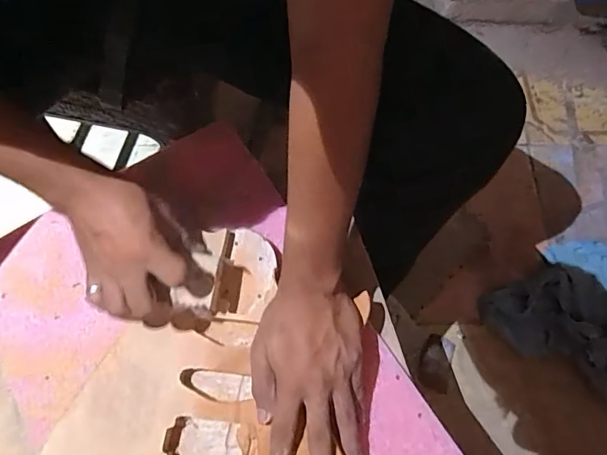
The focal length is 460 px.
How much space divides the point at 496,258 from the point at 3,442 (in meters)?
0.854

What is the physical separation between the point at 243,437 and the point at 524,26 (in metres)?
1.183

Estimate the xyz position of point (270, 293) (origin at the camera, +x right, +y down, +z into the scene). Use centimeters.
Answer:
(-3.4, 6.6, 49.0)

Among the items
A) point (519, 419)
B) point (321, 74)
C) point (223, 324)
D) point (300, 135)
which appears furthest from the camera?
point (519, 419)

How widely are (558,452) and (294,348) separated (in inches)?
26.92

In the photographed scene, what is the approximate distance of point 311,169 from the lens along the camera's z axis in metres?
0.353

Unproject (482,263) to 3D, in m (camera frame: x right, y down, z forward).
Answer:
(0.377, 0.071, 0.958)

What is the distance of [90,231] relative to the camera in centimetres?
41.2

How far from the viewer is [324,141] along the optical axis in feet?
1.096

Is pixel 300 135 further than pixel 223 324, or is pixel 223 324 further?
pixel 223 324

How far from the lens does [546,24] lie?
3.644ft

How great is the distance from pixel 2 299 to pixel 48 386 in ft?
0.360

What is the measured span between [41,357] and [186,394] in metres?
0.171

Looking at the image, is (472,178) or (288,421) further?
(288,421)

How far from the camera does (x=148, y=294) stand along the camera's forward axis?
0.411 meters

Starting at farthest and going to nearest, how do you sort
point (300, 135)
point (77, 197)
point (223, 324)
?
1. point (223, 324)
2. point (77, 197)
3. point (300, 135)

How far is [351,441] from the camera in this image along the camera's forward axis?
440 mm

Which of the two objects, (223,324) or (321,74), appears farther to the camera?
(223,324)

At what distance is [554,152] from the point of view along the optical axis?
107.9 centimetres

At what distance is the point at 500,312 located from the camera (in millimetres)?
924

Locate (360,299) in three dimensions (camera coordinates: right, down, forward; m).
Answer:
(0.058, 0.071, 0.472)

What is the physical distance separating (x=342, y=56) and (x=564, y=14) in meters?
1.093

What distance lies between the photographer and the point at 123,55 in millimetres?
454
